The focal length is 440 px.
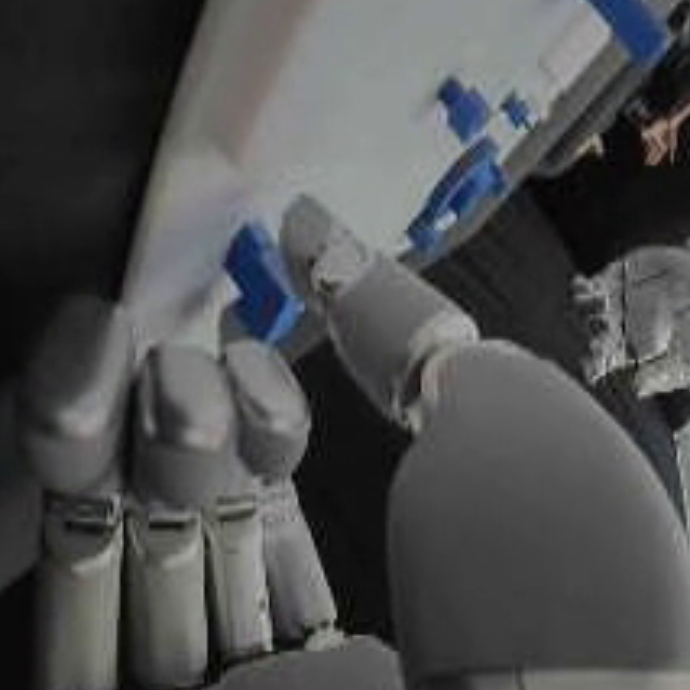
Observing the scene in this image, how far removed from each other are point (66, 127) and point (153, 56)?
1.8 centimetres

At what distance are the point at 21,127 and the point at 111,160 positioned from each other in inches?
0.88

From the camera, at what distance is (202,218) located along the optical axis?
0.107 m

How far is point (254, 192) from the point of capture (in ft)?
0.380

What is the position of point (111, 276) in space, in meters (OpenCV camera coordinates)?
(-0.059, -0.015, 0.102)

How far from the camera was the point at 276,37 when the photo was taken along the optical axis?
65 mm

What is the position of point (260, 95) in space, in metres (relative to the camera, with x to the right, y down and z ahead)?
(-0.014, -0.034, 0.070)

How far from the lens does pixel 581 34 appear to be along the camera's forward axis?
0.697 ft

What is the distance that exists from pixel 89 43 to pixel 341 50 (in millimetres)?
44

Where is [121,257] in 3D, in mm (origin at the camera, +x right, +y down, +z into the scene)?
(-56, -18, 101)

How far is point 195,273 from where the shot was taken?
12.5 cm

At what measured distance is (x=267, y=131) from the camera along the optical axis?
7.7cm

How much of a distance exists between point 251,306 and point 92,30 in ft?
0.255

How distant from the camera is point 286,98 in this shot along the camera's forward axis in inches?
2.92

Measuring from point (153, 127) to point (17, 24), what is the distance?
37mm

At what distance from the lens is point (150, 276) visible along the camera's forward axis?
107 mm

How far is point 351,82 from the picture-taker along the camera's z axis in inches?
3.37
